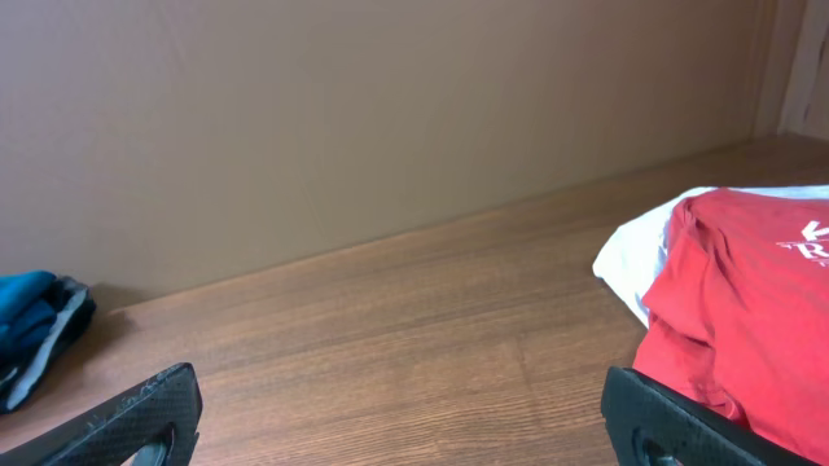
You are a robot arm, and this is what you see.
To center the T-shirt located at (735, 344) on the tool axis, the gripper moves 0.212m to the right and 0.109m down.
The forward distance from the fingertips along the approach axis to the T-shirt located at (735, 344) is 0.147m.
